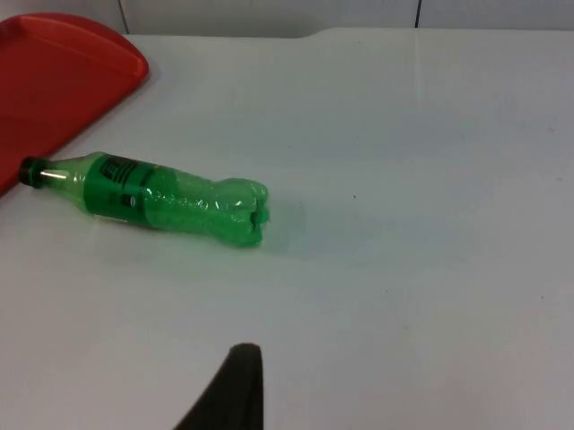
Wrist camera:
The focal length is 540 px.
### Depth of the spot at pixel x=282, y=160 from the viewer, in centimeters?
Roughly 56.6 centimeters.

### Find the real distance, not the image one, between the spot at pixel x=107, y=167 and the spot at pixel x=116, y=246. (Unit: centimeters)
They're about 7.3 centimeters apart.

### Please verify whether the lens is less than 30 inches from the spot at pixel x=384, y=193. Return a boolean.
true

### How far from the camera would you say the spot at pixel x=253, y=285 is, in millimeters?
That's 465 millimeters.

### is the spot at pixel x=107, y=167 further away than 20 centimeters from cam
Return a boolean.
true

